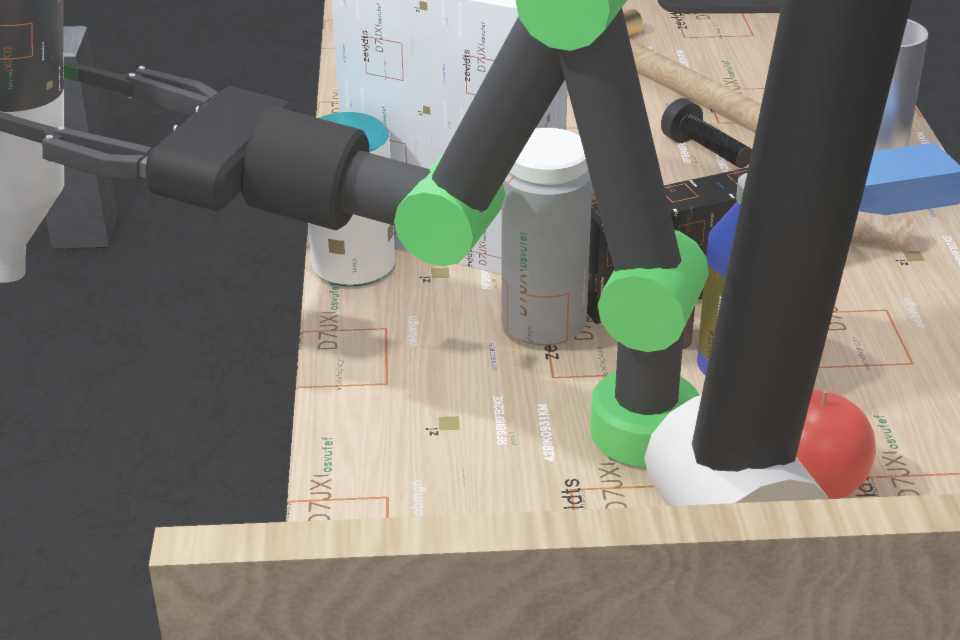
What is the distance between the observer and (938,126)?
9.288ft

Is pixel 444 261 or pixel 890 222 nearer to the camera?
pixel 444 261

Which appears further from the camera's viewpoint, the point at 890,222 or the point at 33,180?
the point at 890,222

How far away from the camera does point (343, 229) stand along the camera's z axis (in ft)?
3.753

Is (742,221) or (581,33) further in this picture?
(581,33)

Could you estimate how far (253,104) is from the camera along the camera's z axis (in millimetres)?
1058

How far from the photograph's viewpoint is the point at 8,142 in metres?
1.045

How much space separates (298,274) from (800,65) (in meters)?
1.877

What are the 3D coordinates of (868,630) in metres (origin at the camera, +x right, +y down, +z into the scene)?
(0.148, 0.118, 0.577)

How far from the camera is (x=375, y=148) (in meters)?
1.116

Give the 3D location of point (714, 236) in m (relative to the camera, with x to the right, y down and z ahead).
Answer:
(0.159, -0.057, 1.029)

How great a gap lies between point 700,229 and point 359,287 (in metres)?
0.267

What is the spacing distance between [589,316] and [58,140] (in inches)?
15.95

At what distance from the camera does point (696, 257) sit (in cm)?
95.6

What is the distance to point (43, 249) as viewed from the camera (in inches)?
98.33

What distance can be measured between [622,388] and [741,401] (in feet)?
0.991

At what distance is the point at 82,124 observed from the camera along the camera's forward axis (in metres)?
2.366
